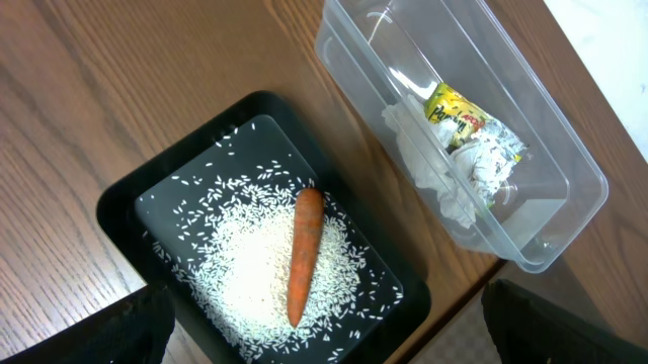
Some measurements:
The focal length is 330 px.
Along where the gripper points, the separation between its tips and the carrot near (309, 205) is 7.8 inches.
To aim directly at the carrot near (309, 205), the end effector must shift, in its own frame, down.
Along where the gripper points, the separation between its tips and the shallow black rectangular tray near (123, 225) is 6.7 inches.
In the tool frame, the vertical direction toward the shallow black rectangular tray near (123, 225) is down.
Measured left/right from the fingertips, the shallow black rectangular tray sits 7.1 inches to the left.
